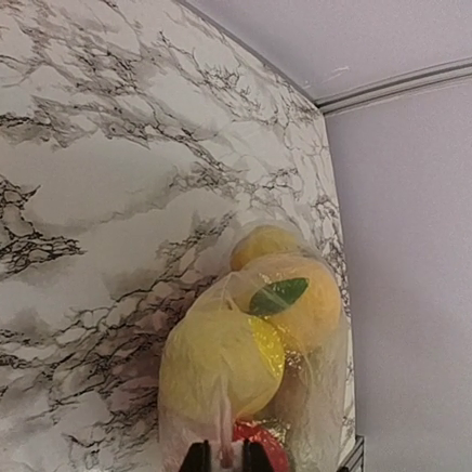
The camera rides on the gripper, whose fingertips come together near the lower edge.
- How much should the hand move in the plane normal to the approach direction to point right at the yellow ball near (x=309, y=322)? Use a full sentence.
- Move the gripper 5.5 cm to the right and 4.3 cm down.
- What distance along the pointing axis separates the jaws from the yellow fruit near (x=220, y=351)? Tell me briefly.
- Roughly 9.4 cm.
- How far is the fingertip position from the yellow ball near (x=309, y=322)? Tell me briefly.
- I estimate 15.4 cm.
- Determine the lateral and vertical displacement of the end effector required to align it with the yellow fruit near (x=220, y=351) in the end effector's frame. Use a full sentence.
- The gripper should go 0.3 cm to the left and 3.2 cm down.
